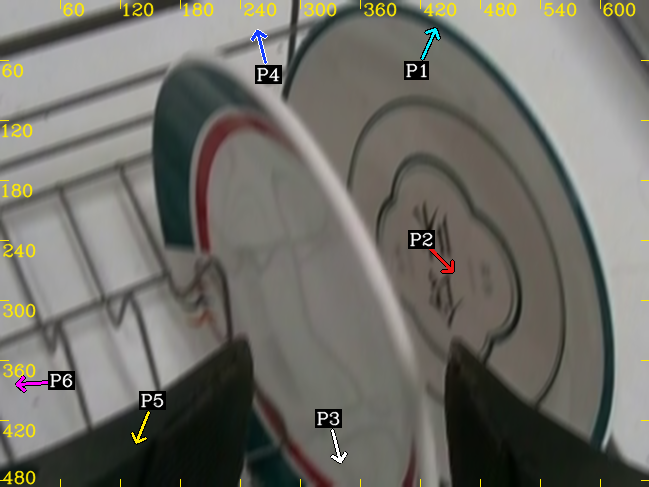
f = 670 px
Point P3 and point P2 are 84 millimeters apart.
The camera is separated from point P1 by 213 millimeters.
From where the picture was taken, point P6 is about 334 millimeters away.
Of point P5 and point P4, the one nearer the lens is point P5.
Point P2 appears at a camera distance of 262 millimeters.
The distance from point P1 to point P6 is 259 millimeters.
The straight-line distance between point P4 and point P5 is 348 millimeters.
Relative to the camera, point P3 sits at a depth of 244 millimeters.
